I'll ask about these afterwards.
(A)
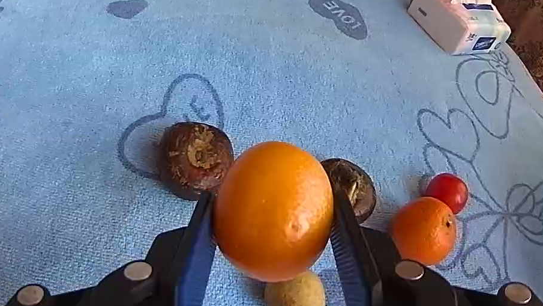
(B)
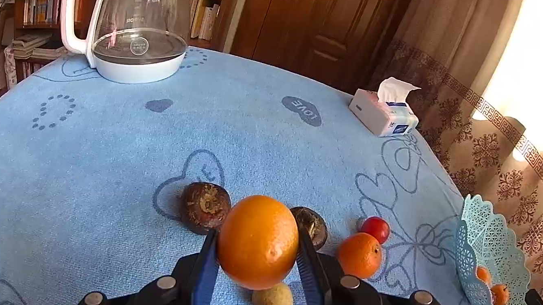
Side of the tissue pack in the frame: right.
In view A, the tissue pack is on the right.
